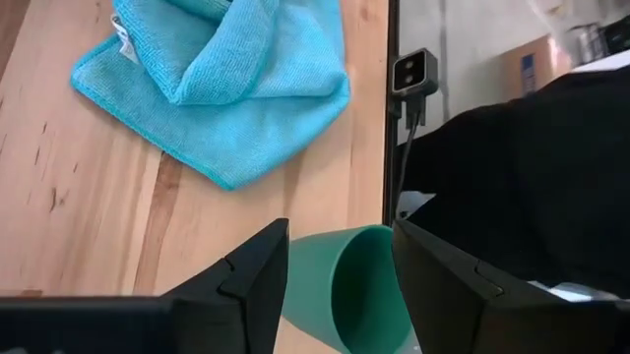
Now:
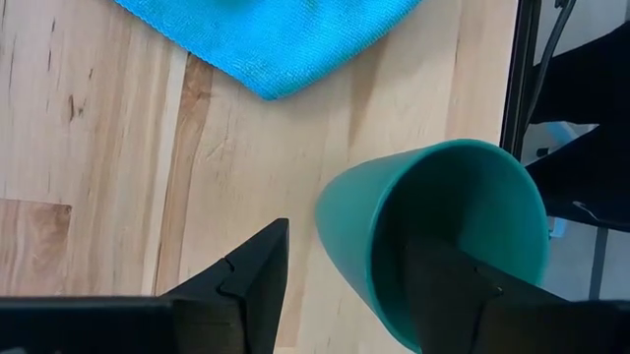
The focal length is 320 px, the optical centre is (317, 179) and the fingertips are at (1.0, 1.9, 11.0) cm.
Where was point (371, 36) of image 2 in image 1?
[302, 145]
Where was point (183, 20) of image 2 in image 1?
[161, 128]
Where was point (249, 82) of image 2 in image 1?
[214, 177]
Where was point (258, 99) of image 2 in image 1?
[217, 190]
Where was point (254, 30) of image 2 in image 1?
[217, 139]
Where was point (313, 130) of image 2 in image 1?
[257, 214]
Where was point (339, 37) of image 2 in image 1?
[280, 147]
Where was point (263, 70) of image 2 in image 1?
[224, 167]
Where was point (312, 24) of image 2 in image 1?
[260, 135]
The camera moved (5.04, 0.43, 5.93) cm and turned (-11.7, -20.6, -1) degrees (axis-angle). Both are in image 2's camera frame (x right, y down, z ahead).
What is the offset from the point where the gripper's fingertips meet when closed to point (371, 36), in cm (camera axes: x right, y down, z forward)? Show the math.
In image 1: (302, 145)
Lens distortion: small
Without the rotation = (302, 145) rotated by (11.7, 20.6, 1) degrees = (424, 73)
Parallax in x = 424 - 371 = 53 px
Pixels from centre = 424 - 317 = 107 px
Depth = (focal length · move right - pixels from centre · move ahead) / parallax = (320 · 5.04 - 107 · 5.93) / 53 = (1612.8 - 634.51) / 53 = 978.29 / 53 = 18.5 cm
Right of the camera = (x - centre x) · depth / focal length = (371 - 317) · 18.5 / 320 = 3.1 cm
Down from the camera = (y - centre y) · depth / focal length = (36 - 179) · 18.5 / 320 = -8.3 cm
From the fingertips = (right, down, depth) - fingertips = (3.1, -8.3, 18.5) - (1.0, 1.9, 11.0) = (2.1, -10.2, 7.5) cm
Between the fingers? no
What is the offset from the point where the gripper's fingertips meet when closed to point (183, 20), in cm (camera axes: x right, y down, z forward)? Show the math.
In image 1: (161, 128)
Lens distortion: small
Without the rotation = (161, 128) rotated by (11.7, 20.6, 1) degrees = (284, 64)
Parallax in x = 284 - 183 = 101 px
Pixels from centre = 284 - 317 = -33 px
Depth = (focal length · move right - pixels from centre · move ahead) / parallax = (320 · 5.04 - (-33) · 5.93) / 101 = (1612.8 - (-195.69)) / 101 = 1808.49 / 101 = 17.9 cm
Right of the camera = (x - centre x) · depth / focal length = (183 - 317) · 17.9 / 320 = -7.5 cm
Down from the camera = (y - centre y) · depth / focal length = (20 - 179) · 17.9 / 320 = -8.9 cm
From the fingertips = (right, down, depth) - fingertips = (-7.5, -8.9, 17.9) - (1.0, 1.9, 11.0) = (-8.5, -10.8, 6.9) cm
Between the fingers? no
